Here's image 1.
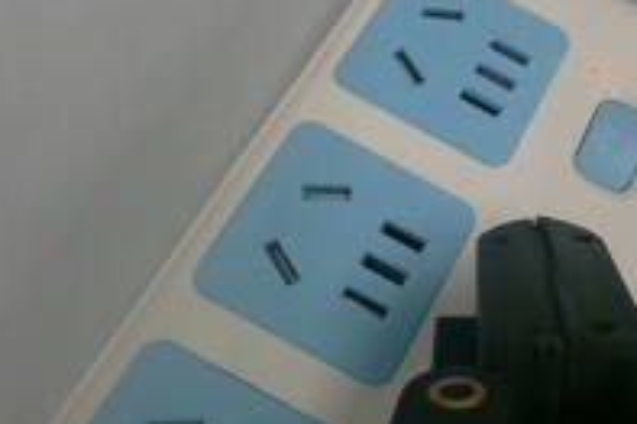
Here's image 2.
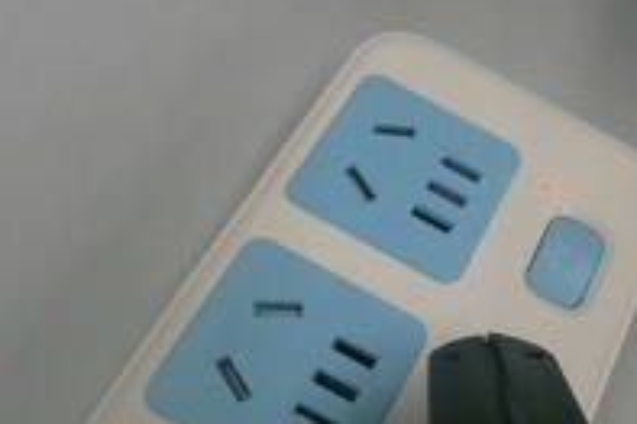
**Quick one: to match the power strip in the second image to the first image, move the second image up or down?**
Up.

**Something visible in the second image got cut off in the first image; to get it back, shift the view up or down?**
Up.

